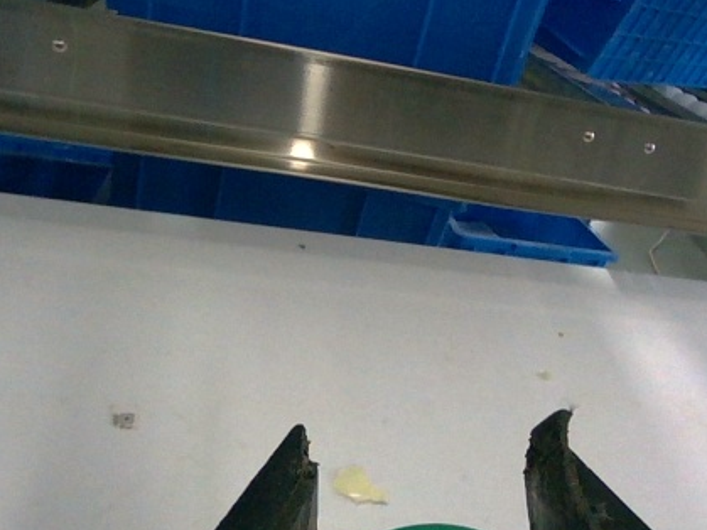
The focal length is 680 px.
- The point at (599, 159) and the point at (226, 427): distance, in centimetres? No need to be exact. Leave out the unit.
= 37
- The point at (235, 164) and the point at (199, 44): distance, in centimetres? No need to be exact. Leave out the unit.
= 9
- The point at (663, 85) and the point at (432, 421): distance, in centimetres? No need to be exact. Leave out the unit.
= 63
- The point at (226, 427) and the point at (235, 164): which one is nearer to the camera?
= point at (226, 427)
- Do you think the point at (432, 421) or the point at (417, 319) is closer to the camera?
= point at (432, 421)
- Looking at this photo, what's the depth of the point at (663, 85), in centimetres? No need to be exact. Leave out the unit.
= 88
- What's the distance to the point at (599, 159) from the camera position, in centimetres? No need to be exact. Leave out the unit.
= 56
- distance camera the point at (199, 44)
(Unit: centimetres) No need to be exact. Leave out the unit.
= 47
